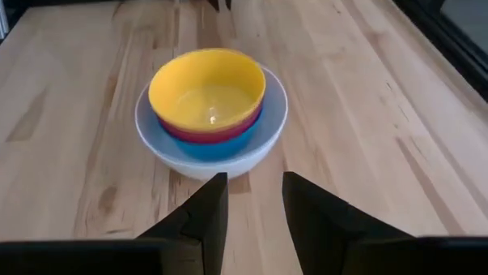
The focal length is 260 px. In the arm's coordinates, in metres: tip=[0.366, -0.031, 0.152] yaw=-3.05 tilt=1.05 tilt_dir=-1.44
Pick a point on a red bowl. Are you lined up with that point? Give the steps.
Red bowl: at (217, 136)
Going straight down, the gripper lands at: (256, 271)
Error right in the image: about -0.030 m
Error up in the image: about 0.099 m
Image right, in the arm's axes = (cos(yaw), sin(yaw)) = (cos(-3.05), sin(-3.05)) = (-0.996, -0.091)
Image up, in the arm's axes = (-sin(yaw), cos(yaw)) = (0.091, -0.996)
Move = error right * image right + error up * image up = -0.030 * (-0.996, -0.091) + 0.099 * (0.091, -0.996) = (0.039, -0.096) m
Target = tip + move = (0.366, -0.031) + (0.039, -0.096) = (0.405, -0.127) m
Length of the move = sqrt(0.039^2 + (-0.096)^2) = 0.104 m
Lined up (within 0.02 m)? 0.104 >= 0.02, so no
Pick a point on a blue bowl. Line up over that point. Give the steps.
Blue bowl: at (211, 152)
Going straight down, the gripper lands at: (256, 271)
Error right in the image: about -0.038 m
Error up in the image: about 0.094 m
Image right, in the arm's axes = (cos(yaw), sin(yaw)) = (cos(-3.05), sin(-3.05)) = (-0.996, -0.091)
Image up, in the arm's axes = (-sin(yaw), cos(yaw)) = (0.091, -0.996)
Move = error right * image right + error up * image up = -0.038 * (-0.996, -0.091) + 0.094 * (0.091, -0.996) = (0.046, -0.090) m
Target = tip + move = (0.366, -0.031) + (0.046, -0.090) = (0.412, -0.121) m
Length of the move = sqrt(0.046^2 + (-0.090)^2) = 0.101 m
Lined up before the move (within 0.02 m)? 0.101 >= 0.02, so no
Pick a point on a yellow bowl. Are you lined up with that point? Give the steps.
Yellow bowl: at (206, 91)
Going straight down, the gripper lands at: (256, 271)
Error right in the image: about -0.049 m
Error up in the image: about 0.186 m
Image right, in the arm's axes = (cos(yaw), sin(yaw)) = (cos(-3.05), sin(-3.05)) = (-0.996, -0.091)
Image up, in the arm's axes = (-sin(yaw), cos(yaw)) = (0.091, -0.996)
Move = error right * image right + error up * image up = -0.049 * (-0.996, -0.091) + 0.186 * (0.091, -0.996) = (0.066, -0.181) m
Target = tip + move = (0.366, -0.031) + (0.066, -0.181) = (0.432, -0.212) m
Length of the move = sqrt(0.066^2 + (-0.181)^2) = 0.193 m
Lined up (within 0.02 m)? 0.193 >= 0.02, so no
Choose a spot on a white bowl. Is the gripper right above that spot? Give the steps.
White bowl: at (199, 169)
Going straight down, the gripper lands at: (256, 271)
Error right in the image: about -0.047 m
Error up in the image: about 0.073 m
Image right, in the arm's axes = (cos(yaw), sin(yaw)) = (cos(-3.05), sin(-3.05)) = (-0.996, -0.091)
Image up, in the arm's axes = (-sin(yaw), cos(yaw)) = (0.091, -0.996)
Move = error right * image right + error up * image up = -0.047 * (-0.996, -0.091) + 0.073 * (0.091, -0.996) = (0.053, -0.068) m
Target = tip + move = (0.366, -0.031) + (0.053, -0.068) = (0.419, -0.099) m
Length of the move = sqrt(0.053^2 + (-0.068)^2) = 0.086 m
Lined up (within 0.02 m)? 0.086 >= 0.02, so no
